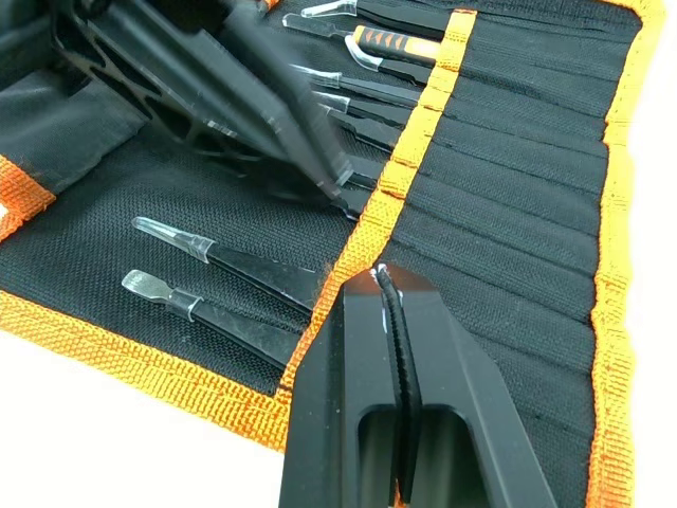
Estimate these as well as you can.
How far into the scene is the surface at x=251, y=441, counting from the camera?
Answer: 95 millimetres
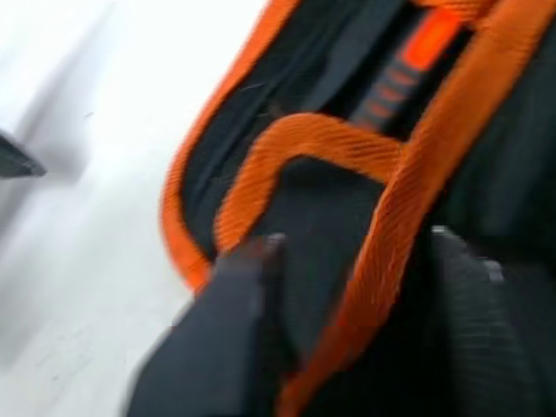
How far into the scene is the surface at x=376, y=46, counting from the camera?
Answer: 123 millimetres
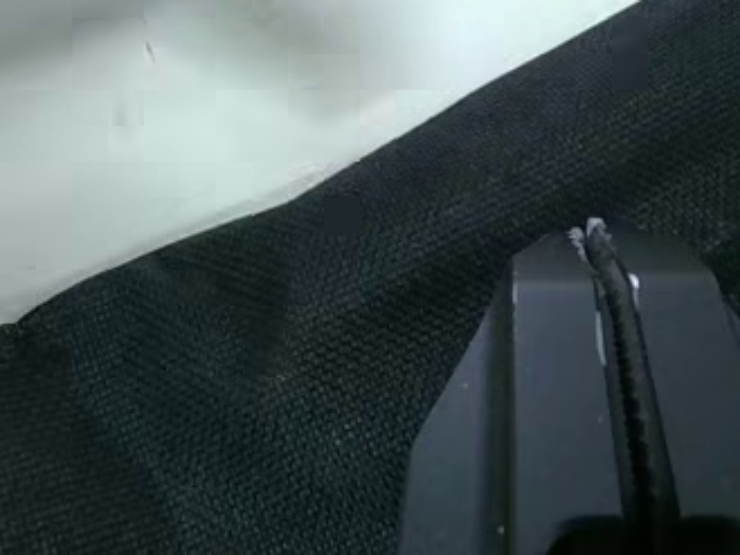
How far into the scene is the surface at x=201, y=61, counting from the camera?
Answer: 144 millimetres
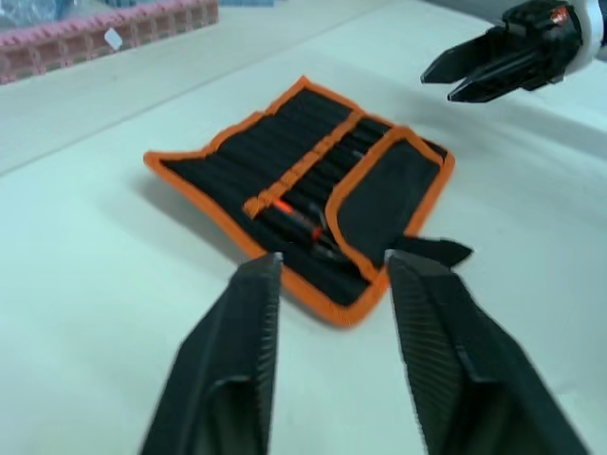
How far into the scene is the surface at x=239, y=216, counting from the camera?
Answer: 232 millimetres
